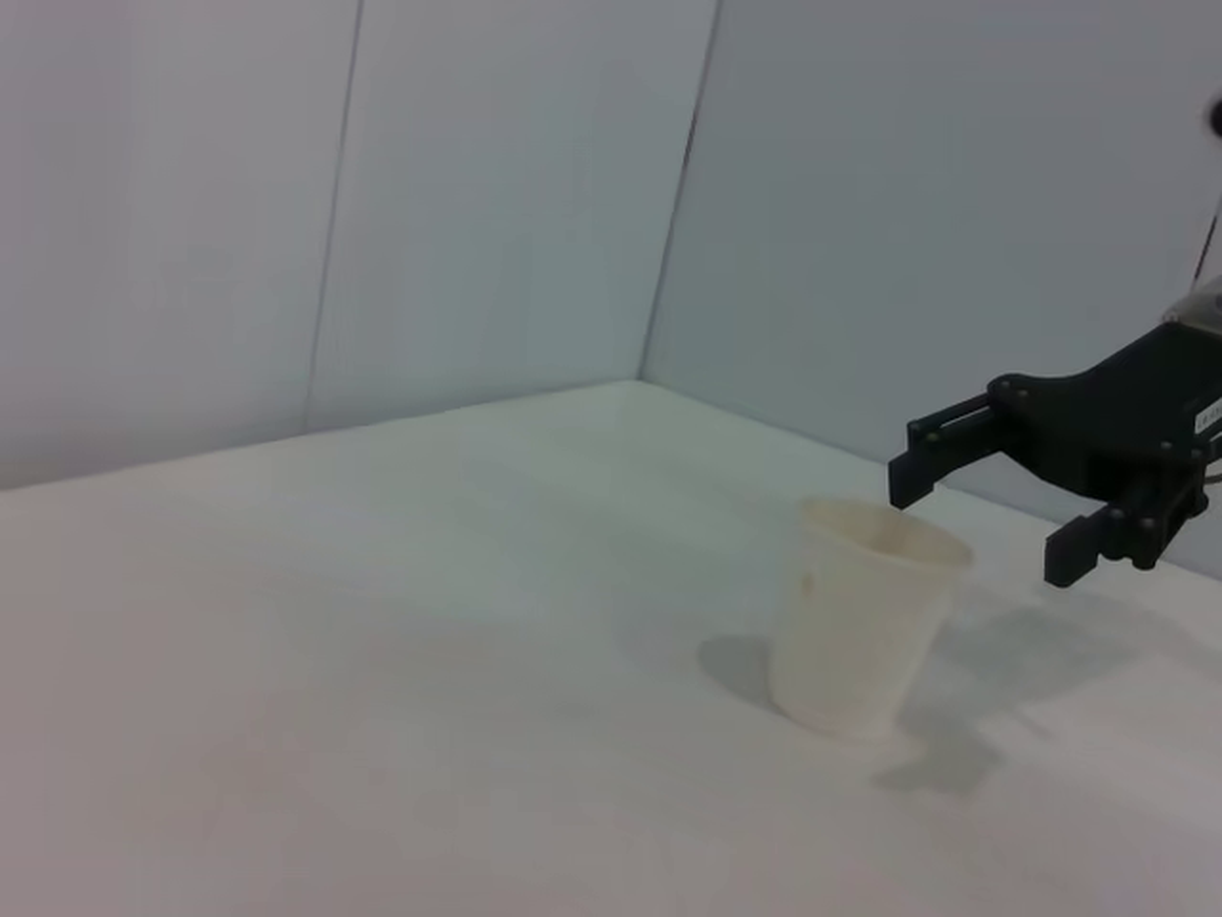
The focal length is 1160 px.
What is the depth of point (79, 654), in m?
0.388
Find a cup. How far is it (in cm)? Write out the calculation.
Location: (860, 616)
Endpoints: (820, 732), (894, 509)
Size in the image = √((894 - 820)² + (732 - 509)²) = 235 px
Physical size ≈ 9.6 cm
Distance from the camera = focal length × physical size / size in the image = 1160 × 9.6 / 235 = 47.4 cm
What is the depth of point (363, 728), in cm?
38.6
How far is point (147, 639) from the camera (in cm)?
40.6
